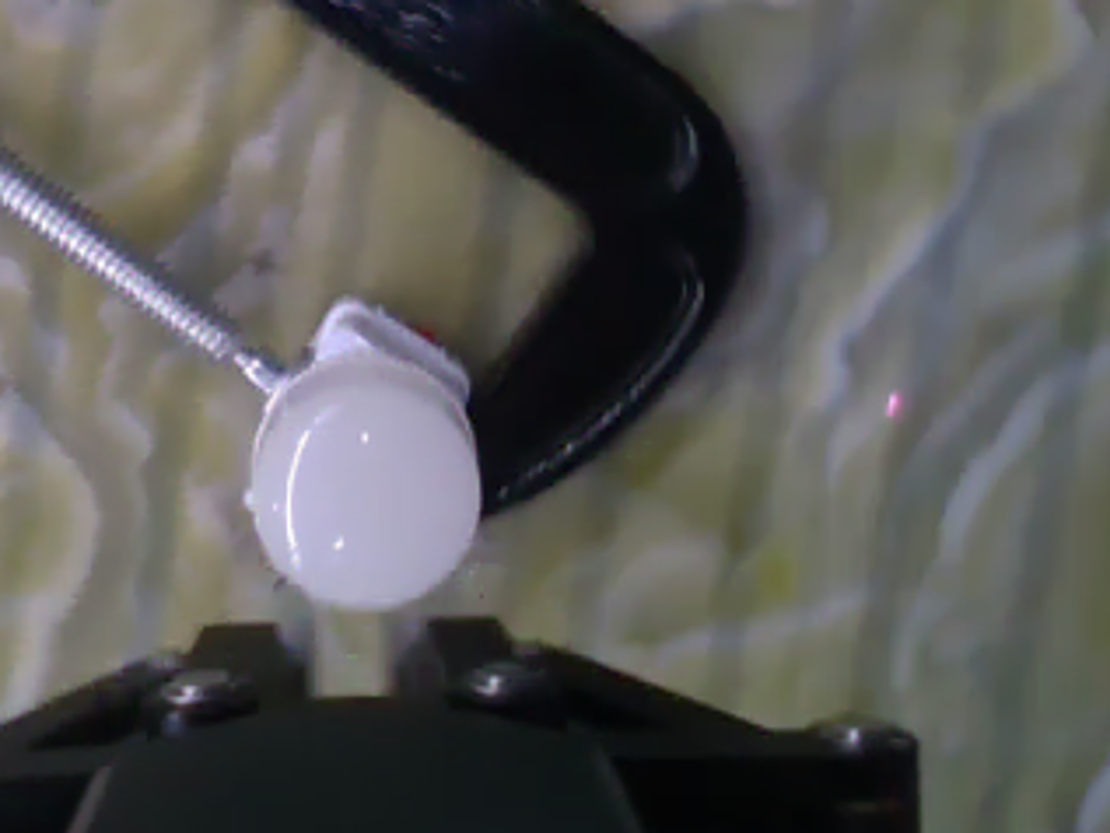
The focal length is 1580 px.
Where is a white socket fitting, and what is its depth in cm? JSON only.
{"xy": [365, 463], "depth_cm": 32.3}
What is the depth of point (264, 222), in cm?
42.8
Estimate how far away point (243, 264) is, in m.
0.43
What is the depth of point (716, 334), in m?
0.43
